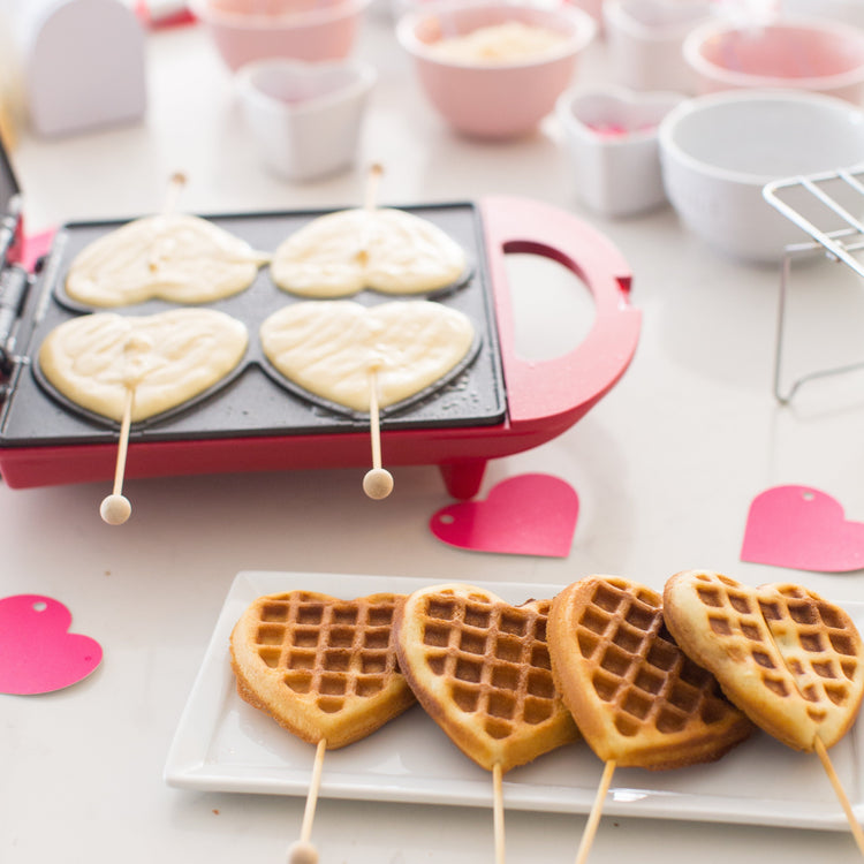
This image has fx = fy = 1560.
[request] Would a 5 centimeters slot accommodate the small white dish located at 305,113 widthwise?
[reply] No
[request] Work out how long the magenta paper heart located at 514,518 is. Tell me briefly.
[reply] About 6.3 centimeters, I think.
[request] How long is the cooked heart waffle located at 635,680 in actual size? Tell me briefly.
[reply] Probably 7.6 centimeters.
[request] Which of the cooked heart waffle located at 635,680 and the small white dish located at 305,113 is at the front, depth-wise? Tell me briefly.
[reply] That would be the cooked heart waffle.
